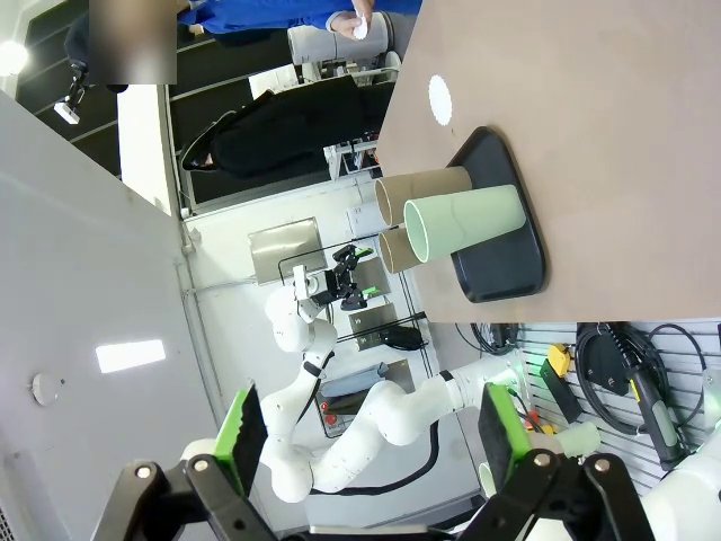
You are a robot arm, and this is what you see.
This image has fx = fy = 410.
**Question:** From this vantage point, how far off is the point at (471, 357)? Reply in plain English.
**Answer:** In this image, the depth of the point at (471, 357) is roughly 3149mm.

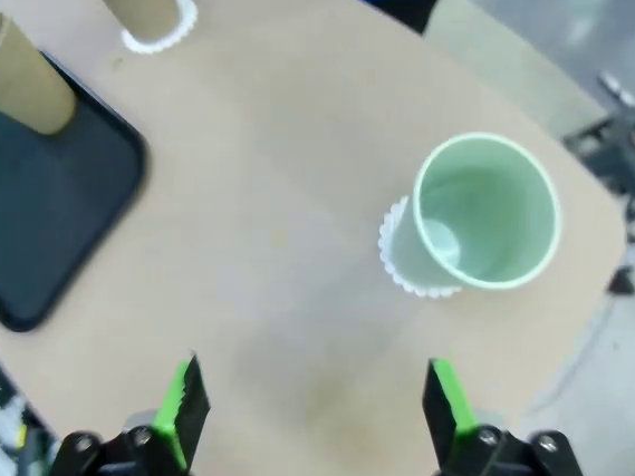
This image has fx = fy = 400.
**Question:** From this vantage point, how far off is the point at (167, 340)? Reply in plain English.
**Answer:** In this image, the depth of the point at (167, 340) is roughly 354mm.

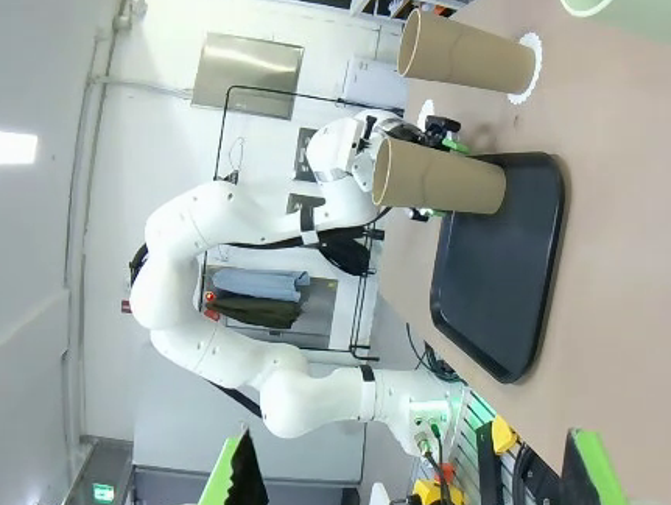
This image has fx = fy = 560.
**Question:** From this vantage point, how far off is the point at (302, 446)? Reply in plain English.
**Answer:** In this image, the depth of the point at (302, 446) is roughly 4461mm.

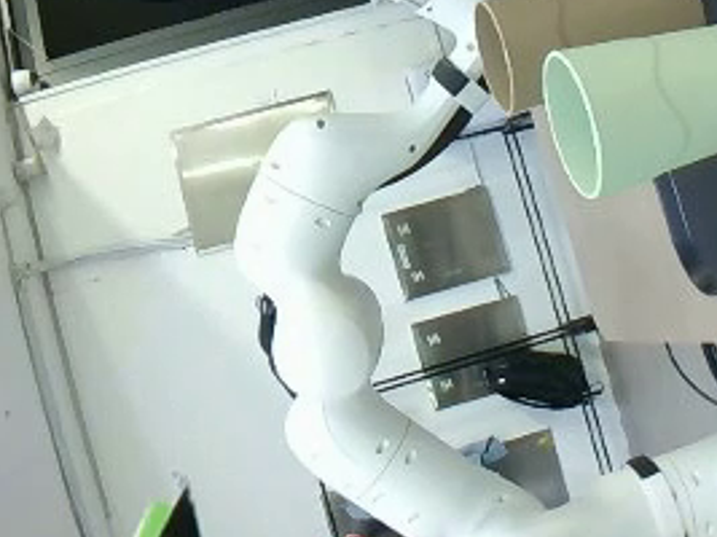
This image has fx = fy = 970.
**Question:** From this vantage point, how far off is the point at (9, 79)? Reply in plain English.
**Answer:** In this image, the depth of the point at (9, 79) is roughly 4270mm.

